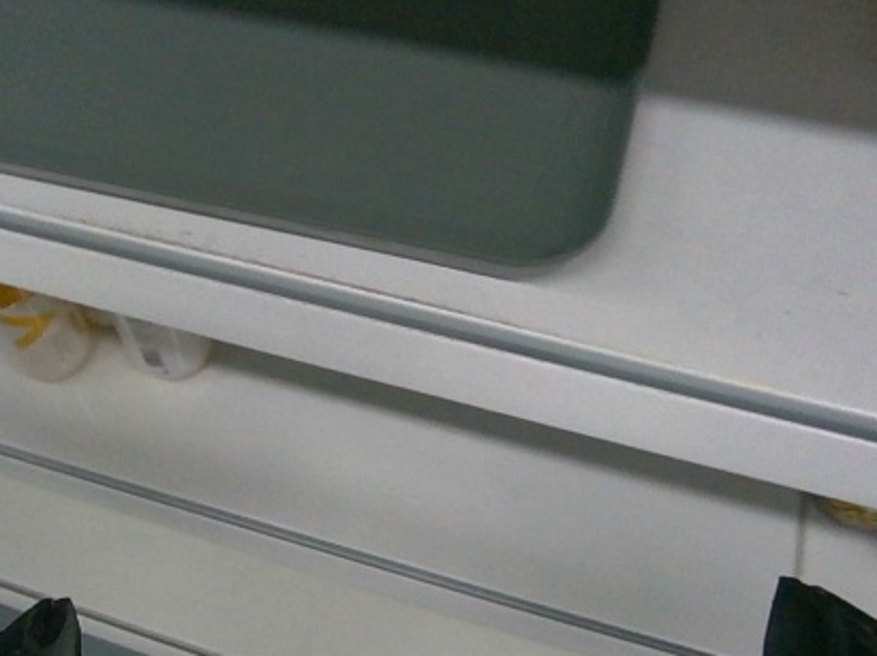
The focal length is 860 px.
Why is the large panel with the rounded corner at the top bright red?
It isn't red; the panel with the rounded corner is a dark grey-green.

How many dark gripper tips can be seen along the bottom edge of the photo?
Two dark gripper tips are visible, one in each bottom corner.

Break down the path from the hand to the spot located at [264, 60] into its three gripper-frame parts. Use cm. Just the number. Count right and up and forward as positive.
-4.6, 2.4, 33.0

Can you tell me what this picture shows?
It is a tilted close view of white shelf-like surfaces with grey grooves, a dark grey-green panel with a rounded corner at the top, a couple of pale containers at the left, and dark gripper tips in the bottom corners.

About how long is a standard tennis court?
A standard tennis court is about 23.8 metres (78 feet) long.

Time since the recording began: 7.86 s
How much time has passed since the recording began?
7.86 seconds have passed since the recording began.

